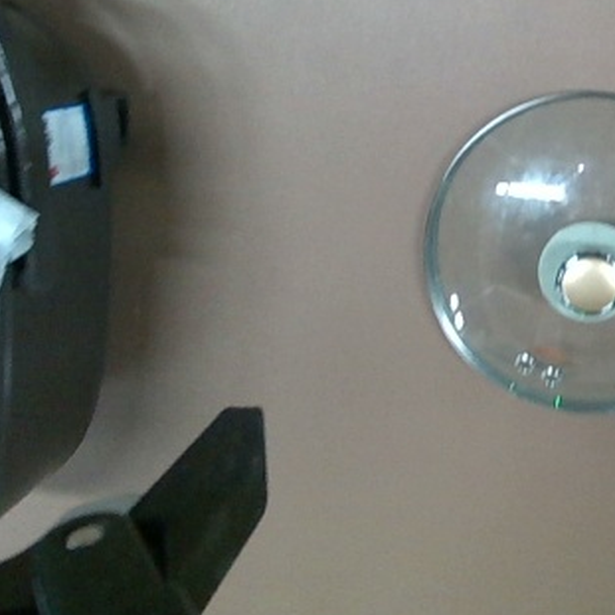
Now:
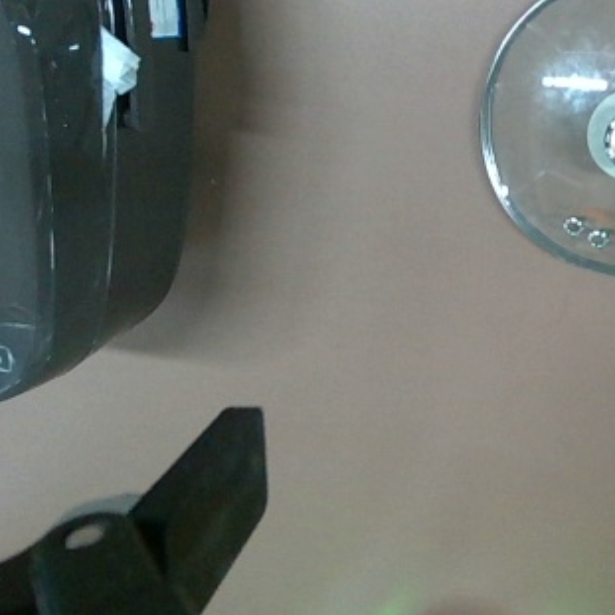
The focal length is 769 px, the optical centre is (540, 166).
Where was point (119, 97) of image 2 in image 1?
[12, 263]
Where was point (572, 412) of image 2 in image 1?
[526, 551]
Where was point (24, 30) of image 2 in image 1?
out of view
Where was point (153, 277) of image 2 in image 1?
[61, 433]
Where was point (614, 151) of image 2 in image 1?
[565, 293]
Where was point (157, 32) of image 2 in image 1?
[61, 177]
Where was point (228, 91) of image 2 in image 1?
[151, 216]
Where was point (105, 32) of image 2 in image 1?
out of view
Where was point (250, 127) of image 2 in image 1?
[175, 253]
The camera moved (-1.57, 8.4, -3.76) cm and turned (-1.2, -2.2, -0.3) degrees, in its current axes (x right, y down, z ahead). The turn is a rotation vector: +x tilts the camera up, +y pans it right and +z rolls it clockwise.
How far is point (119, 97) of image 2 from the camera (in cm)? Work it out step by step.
Match in image 1: (12, 263)
Lens distortion: small
Corrected for the turn = (12, 263) rotated by (1.2, 2.2, 0.3) degrees = (55, 242)
Disparity in y = 242 - 97 = 145 px
Pixels from centre = 242 - 166 = 76 px
Depth = (focal length * move down - pixels from centre * move ahead) / disparity = (769 * 8.4 - 76 * (-3.76)) / 145 = (6459.6 - (-285.76)) / 145 = 6745.36 / 145 = 46.5 cm
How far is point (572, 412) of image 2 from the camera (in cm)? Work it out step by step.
Match in image 1: (526, 551)
Lens distortion: small
Corrected for the turn = (526, 551) rotated by (1.2, 2.2, 0.3) degrees = (554, 531)
Disparity in y = 531 - 412 = 119 px
Pixels from centre = 531 - 166 = 365 px
Depth = (focal length * move down - pixels from centre * move ahead) / disparity = (769 * 8.4 - 365 * (-3.76)) / 119 = (6459.6 - (-1372.4)) / 119 = 7832 / 119 = 65.8 cm
